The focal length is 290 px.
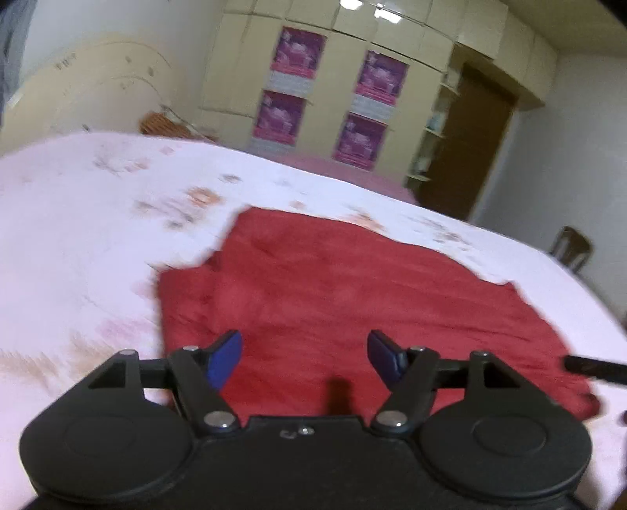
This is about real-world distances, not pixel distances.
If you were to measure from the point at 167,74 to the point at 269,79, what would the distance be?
94.9 centimetres

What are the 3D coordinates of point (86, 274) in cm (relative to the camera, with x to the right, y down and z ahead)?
(-19.5, 1.5, 19.6)

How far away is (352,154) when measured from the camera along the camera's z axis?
97.23 inches

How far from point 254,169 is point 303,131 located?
200.8 cm

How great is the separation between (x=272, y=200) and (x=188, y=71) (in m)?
2.041

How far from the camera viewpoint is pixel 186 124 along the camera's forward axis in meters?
1.685

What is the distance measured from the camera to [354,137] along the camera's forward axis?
7.808ft

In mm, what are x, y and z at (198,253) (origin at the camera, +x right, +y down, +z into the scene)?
(-113, -4, 281)

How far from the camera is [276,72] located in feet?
6.811

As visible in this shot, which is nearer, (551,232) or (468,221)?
(551,232)

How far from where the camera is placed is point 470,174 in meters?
2.867

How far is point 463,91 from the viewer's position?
2.354 meters

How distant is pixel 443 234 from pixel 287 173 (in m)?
0.389

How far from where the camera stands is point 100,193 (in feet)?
1.026

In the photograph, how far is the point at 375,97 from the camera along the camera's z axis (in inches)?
85.57

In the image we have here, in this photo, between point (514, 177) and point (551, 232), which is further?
point (514, 177)

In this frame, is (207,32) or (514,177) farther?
(514,177)
